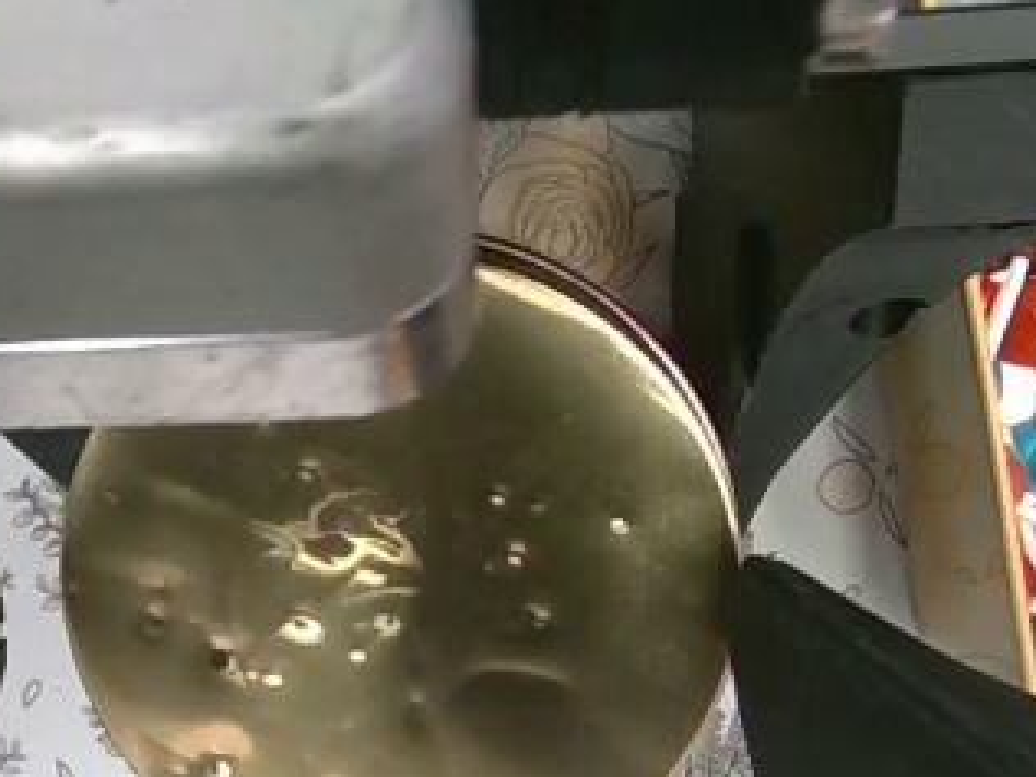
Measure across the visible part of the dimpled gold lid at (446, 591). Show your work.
Actual size ≈ 8.1 cm
Edge pixels: (123, 749), (718, 459)
Size in the image = sqrt((718 - 123)^2 + (749 - 459)^2) = 662 px
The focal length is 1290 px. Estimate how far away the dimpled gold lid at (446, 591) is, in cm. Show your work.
Distance from the camera = focal length * actual size / size in the image = 1290 * 8.1 / 662 = 15.8 cm
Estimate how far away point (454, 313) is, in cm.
6.3
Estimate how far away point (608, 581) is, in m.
0.150
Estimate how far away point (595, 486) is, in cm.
14.8
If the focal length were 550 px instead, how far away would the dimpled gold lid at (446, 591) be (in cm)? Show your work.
Distance from the camera = focal length * actual size / size in the image = 550 * 8.1 / 662 = 6.7 cm
